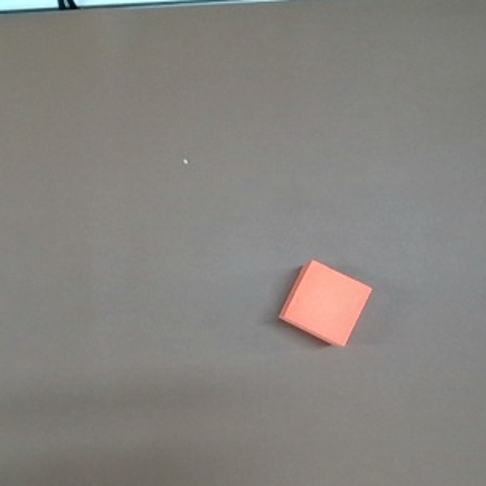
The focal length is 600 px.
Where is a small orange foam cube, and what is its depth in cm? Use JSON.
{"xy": [326, 300], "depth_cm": 55.1}
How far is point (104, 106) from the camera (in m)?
0.613
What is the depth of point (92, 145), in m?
0.613
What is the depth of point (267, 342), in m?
0.609
